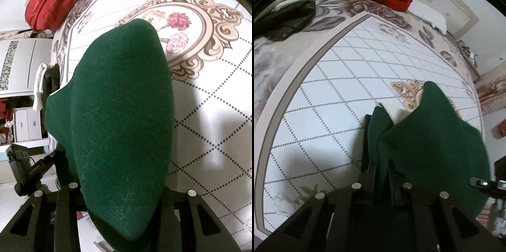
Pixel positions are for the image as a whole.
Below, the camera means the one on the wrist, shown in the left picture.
pixel (38, 56) z-depth ... 1.22 m
est. distance pixel (33, 131) to pixel (29, 87) ... 0.66 m
sensor-to-pixel (24, 131) distance ... 1.26 m
